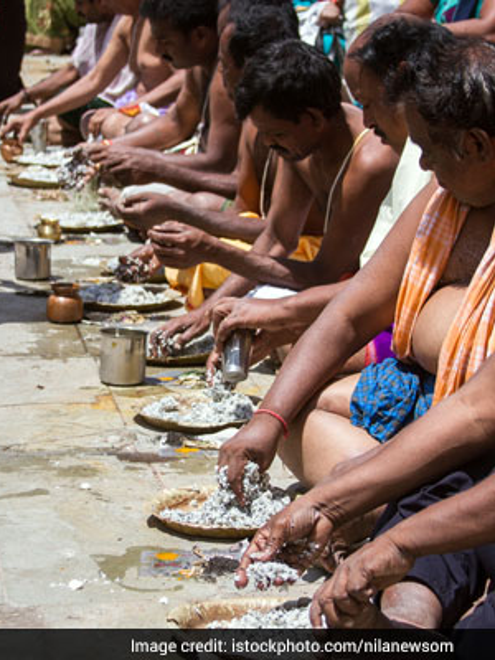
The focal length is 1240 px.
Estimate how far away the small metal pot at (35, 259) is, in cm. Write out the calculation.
Edge pixels: (32, 238), (32, 281)
Actual size ≈ 22.7 cm
Size in pixels = 281 - 238 = 43 px
Depth = focal length * actual size / size in pixels = 1240 * 22.7 / 43 = 654.6 cm
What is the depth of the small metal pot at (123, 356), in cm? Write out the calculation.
Edge pixels: (122, 327), (122, 386)
Actual size ≈ 23.4 cm
Size in pixels = 386 - 327 = 59 px
Depth = focal length * actual size / size in pixels = 1240 * 23.4 / 59 = 491.8 cm
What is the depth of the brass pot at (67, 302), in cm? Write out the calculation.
Edge pixels: (64, 281), (64, 324)
Actual size ≈ 19.8 cm
Size in pixels = 324 - 281 = 43 px
Depth = focal length * actual size / size in pixels = 1240 * 19.8 / 43 = 571.0 cm
